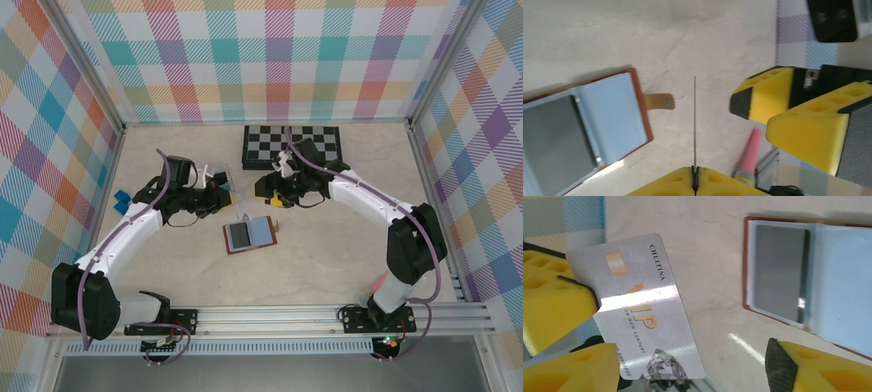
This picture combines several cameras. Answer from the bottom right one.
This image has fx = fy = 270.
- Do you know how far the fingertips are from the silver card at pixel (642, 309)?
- 5.1cm
